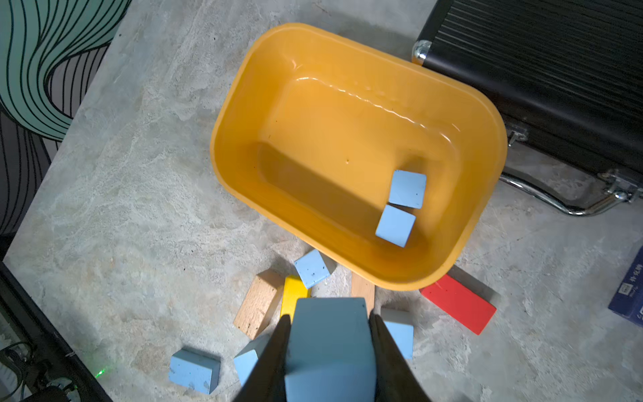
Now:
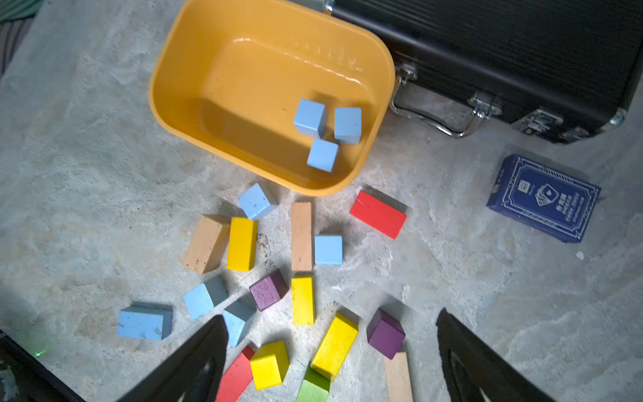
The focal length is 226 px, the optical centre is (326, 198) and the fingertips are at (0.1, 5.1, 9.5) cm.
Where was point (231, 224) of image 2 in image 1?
[284, 287]
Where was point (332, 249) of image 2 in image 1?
[403, 340]
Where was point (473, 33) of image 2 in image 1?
[628, 97]
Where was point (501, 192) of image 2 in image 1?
[638, 299]
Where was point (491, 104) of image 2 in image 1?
[638, 185]
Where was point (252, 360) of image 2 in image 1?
out of view
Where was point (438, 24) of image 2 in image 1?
[578, 83]
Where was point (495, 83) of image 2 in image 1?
out of view
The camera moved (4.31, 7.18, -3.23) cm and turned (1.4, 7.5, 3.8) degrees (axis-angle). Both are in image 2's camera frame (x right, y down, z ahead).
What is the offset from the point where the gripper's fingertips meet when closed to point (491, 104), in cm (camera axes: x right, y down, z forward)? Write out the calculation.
Match in image 1: (638, 185)
Lens distortion: small
Without the rotation = (638, 185) rotated by (-1.4, -7.5, -3.8) degrees = (563, 175)
Shift in x = 563 - 491 = 72 px
Pixels from centre = 563 - 326 = 237 px
Depth = (focal length × move right - pixels from centre × move ahead) / shift = (226 × 4.31 - 237 × (-3.23)) / 72 = (974.06 - (-765.51)) / 72 = 1739.57 / 72 = 24.2 cm
Right of the camera ≈ 17.7 cm
Down from the camera ≈ -9.4 cm
From the fingertips = (right, down, depth) - fingertips = (17.7, -9.4, 24.2) - (0.1, 5.1, 9.5) = (17.6, -14.5, 14.7) cm
Would closing now pinch that exact spot? no
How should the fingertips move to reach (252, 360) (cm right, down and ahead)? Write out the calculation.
Match in image 1: out of view, so can't triangulate
Depth ≈ 24.6 cm
Right of the camera ≈ -8.1 cm
Down from the camera ≈ 16.5 cm
From the fingertips = (right, down, depth) - fingertips = (-8.1, 16.5, 24.6) - (0.1, 5.1, 9.5) = (-8.2, 11.4, 15.1) cm
Would closing now pinch that exact spot? no
